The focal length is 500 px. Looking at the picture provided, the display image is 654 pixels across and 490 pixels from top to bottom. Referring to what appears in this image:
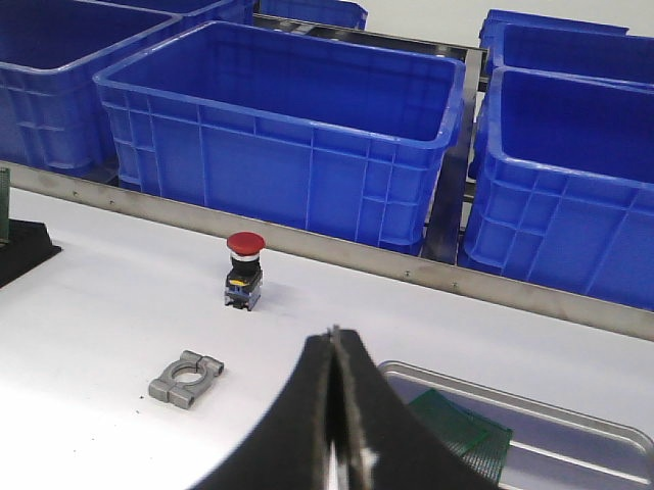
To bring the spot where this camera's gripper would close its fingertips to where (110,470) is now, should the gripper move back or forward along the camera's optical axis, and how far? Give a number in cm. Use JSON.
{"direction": "forward", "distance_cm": 23.9}

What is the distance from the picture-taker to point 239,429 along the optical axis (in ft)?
1.30

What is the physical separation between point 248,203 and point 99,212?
8.26 inches

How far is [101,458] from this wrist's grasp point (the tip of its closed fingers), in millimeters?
322

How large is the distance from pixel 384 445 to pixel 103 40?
1001 millimetres

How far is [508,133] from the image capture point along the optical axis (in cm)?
79.4

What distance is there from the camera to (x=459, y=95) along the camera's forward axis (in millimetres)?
645

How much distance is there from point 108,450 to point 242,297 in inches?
7.59

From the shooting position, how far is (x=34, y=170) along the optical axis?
69.7 cm

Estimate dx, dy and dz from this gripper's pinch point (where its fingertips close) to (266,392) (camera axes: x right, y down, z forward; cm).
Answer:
(-5.3, 10.5, 31.8)

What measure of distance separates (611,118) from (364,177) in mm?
429

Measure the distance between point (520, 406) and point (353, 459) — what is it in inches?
16.94

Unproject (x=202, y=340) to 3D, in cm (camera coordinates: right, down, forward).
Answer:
(-11.6, 10.3, 48.3)

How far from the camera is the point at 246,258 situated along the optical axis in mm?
504

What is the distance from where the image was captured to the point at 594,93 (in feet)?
2.40

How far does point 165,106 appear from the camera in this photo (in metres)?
0.59

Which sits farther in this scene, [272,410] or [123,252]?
[123,252]

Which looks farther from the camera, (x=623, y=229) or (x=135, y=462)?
(x=623, y=229)

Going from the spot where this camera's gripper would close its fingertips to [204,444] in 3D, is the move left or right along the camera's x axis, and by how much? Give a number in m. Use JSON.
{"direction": "left", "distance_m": 0.093}

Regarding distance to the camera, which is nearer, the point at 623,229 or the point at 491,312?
the point at 623,229

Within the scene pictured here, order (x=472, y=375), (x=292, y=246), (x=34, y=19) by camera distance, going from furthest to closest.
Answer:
(x=34, y=19), (x=292, y=246), (x=472, y=375)

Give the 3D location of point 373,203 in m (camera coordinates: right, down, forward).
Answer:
(0.058, -0.035, 0.585)

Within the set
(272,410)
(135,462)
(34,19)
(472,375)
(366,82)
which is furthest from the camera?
(34,19)

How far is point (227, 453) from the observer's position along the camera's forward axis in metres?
0.38

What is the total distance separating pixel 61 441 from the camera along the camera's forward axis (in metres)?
0.37

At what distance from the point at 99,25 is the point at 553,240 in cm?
82.1

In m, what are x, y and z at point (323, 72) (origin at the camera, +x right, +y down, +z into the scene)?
(-0.001, -0.262, 0.825)
